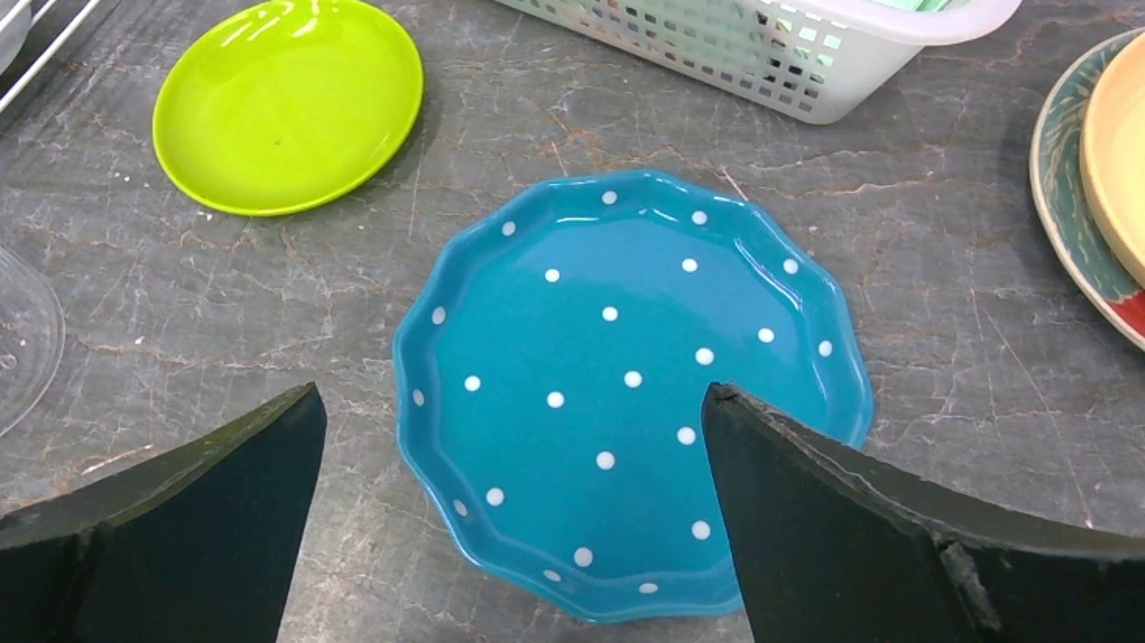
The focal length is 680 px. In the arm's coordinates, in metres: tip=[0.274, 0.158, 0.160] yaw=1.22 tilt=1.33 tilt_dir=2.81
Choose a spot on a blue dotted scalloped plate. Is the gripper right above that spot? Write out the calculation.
Blue dotted scalloped plate: pixel (630, 290)
Going straight down, the gripper lands at: (542, 507)
Gap right in the picture ~ 0.042 m
Gap up in the picture ~ 0.096 m
Picture right, in the arm's axes = (cos(yaw), sin(yaw)) = (cos(1.22), sin(1.22)) = (0.344, 0.939)
Picture up, in the arm's axes = (-sin(yaw), cos(yaw)) = (-0.939, 0.344)
Move = gap right * picture right + gap up * picture up = 0.042 * (0.344, 0.939) + 0.096 * (-0.939, 0.344) = (-0.076, 0.072) m
New position = tip + move = (0.274, 0.158) + (-0.076, 0.072) = (0.198, 0.230) m
Distance to move = sqrt((-0.076)**2 + 0.072**2) = 0.105 m
Lined up (within 0.02 m)? 0.105 >= 0.02, so no
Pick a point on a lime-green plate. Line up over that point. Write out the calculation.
Lime-green plate: pixel (290, 94)
Going straight down, the gripper lands at: (542, 507)
Gap right in the picture ~ -0.140 m
Gap up in the picture ~ 0.232 m
Picture right, in the arm's axes = (cos(yaw), sin(yaw)) = (cos(1.22), sin(1.22)) = (0.344, 0.939)
Picture up, in the arm's axes = (-sin(yaw), cos(yaw)) = (-0.939, 0.344)
Move = gap right * picture right + gap up * picture up = -0.140 * (0.344, 0.939) + 0.232 * (-0.939, 0.344) = (-0.266, -0.052) m
New position = tip + move = (0.274, 0.158) + (-0.266, -0.052) = (0.008, 0.106) m
Distance to move = sqrt((-0.266)**2 + (-0.052)**2) = 0.271 m
Lined up before the move (within 0.02 m)? 0.271 >= 0.02, so no
